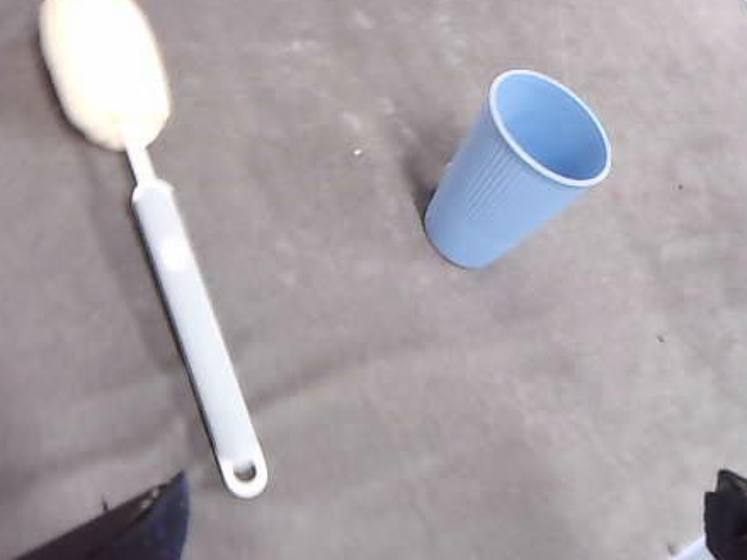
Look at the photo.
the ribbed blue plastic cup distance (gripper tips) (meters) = 0.316
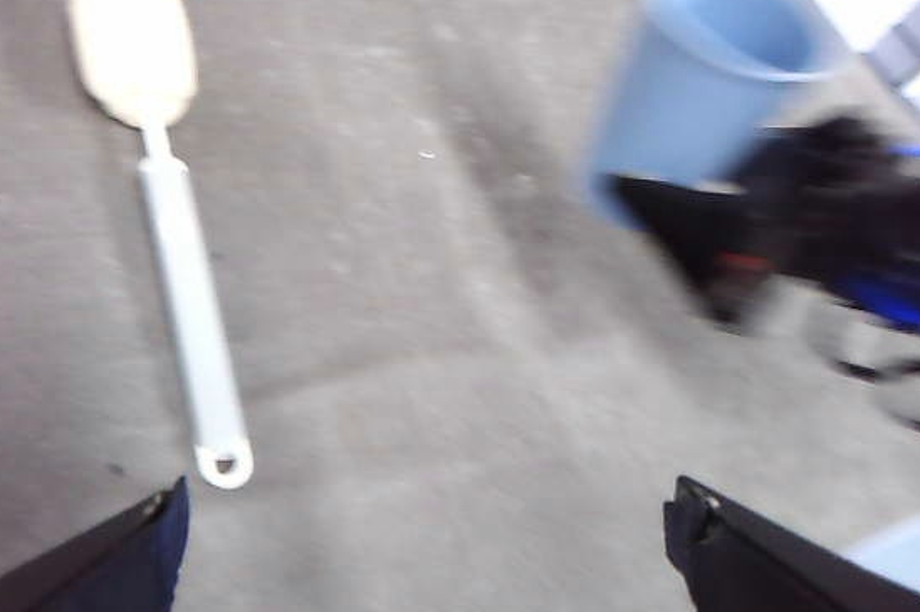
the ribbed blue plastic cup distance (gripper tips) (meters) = 0.327
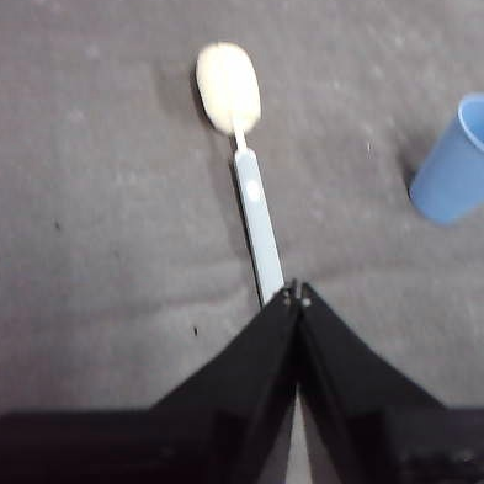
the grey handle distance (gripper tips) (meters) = 0.327
